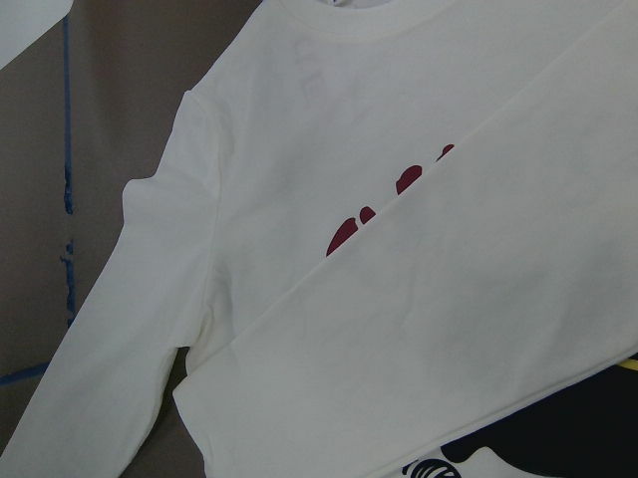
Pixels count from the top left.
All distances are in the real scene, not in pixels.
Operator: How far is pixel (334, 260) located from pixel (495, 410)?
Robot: 129 millimeters
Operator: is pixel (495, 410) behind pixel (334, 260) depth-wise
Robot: no
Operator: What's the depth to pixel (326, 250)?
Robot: 309 millimeters
